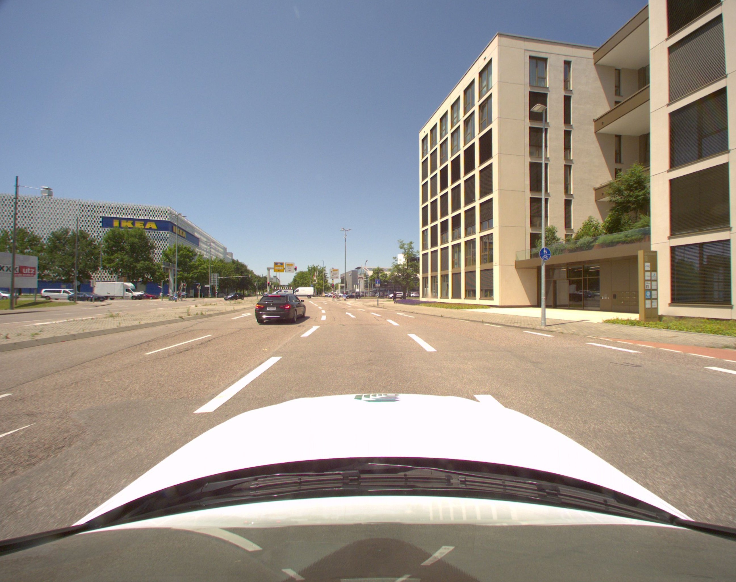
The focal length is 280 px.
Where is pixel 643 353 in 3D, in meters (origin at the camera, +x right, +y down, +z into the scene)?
(6.46, 1.50, 6.58)

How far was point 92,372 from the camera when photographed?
5.23 metres

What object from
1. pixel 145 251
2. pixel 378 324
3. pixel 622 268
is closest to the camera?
pixel 378 324

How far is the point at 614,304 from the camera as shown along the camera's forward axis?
20.7 metres

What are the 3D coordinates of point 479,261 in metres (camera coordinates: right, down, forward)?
(11.34, -2.94, 29.30)

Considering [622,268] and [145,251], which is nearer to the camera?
[622,268]

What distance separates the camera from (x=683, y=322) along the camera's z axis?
11.5 m

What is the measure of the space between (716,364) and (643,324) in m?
8.63

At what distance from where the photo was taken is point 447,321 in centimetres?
1449

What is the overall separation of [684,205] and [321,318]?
64.7ft

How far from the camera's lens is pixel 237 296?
5092cm

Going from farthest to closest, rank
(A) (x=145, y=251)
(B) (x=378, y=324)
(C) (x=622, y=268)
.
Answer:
(A) (x=145, y=251) > (C) (x=622, y=268) > (B) (x=378, y=324)

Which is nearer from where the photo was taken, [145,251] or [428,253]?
[428,253]

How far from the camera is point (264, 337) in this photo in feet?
29.9

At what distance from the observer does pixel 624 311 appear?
19.4 metres

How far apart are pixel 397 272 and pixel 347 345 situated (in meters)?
49.8

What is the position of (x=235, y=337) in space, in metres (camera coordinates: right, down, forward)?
(-4.53, 1.57, 9.07)

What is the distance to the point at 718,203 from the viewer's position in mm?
13003

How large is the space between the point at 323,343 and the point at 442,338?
3.67m

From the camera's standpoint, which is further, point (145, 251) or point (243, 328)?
point (145, 251)

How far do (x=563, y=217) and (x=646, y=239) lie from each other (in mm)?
10621

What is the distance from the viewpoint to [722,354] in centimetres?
655

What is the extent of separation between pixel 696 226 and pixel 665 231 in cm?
115
